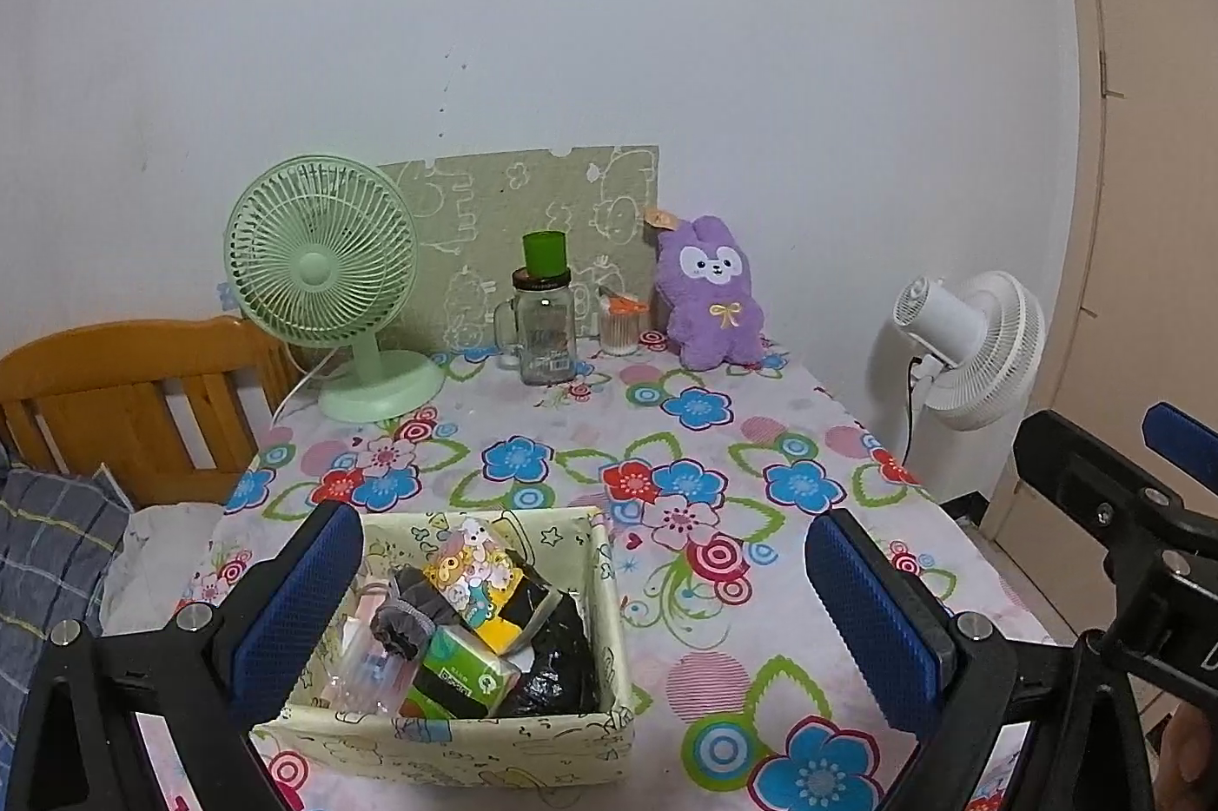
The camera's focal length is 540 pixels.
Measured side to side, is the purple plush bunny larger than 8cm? yes
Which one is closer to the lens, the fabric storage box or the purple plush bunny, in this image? the fabric storage box
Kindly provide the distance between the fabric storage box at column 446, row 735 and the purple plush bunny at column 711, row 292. about 60.4cm
